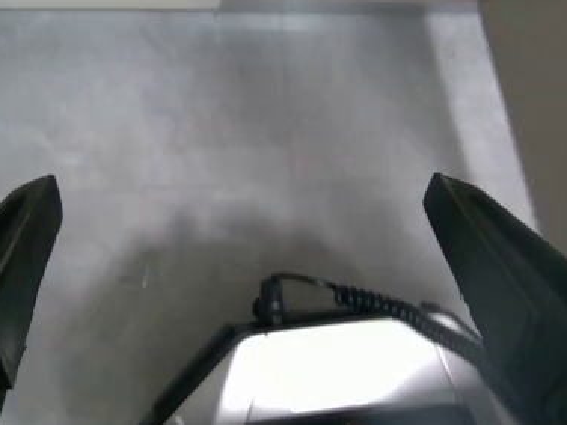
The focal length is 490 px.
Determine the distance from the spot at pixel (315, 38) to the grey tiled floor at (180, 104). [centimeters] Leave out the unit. 24
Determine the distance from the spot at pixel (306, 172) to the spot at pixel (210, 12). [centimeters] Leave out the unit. 28
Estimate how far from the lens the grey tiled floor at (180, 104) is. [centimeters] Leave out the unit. 71
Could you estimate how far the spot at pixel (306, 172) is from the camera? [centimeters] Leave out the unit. 78
